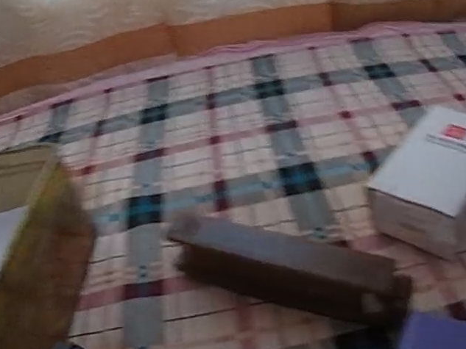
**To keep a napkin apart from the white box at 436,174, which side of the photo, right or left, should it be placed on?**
Left

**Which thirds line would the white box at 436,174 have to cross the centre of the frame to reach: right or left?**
Left

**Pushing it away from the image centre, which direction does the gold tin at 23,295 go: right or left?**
Left

